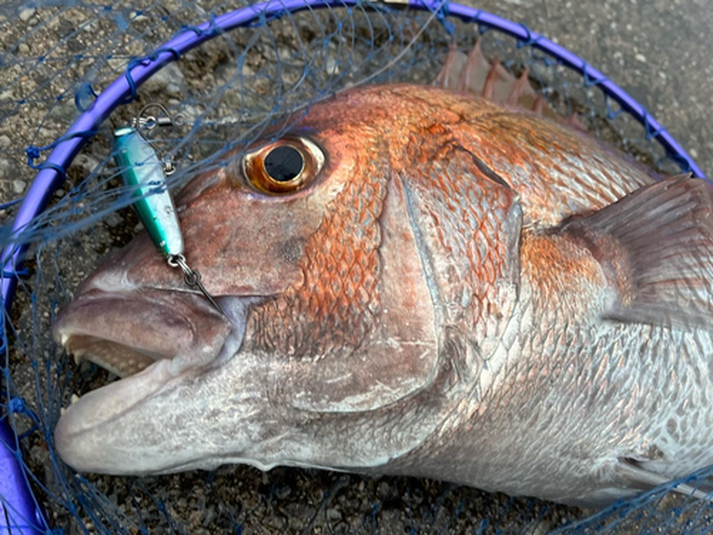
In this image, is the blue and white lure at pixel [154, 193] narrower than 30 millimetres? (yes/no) Yes
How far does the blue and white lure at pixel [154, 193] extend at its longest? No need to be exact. close to 76 millimetres
